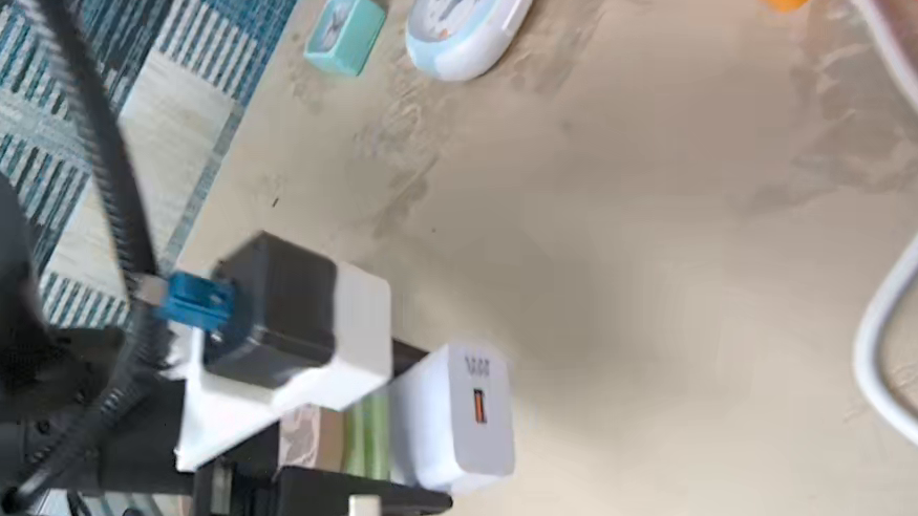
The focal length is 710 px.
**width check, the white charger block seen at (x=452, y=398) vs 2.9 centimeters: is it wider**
Yes

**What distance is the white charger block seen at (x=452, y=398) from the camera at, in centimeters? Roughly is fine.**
27 centimeters or so.

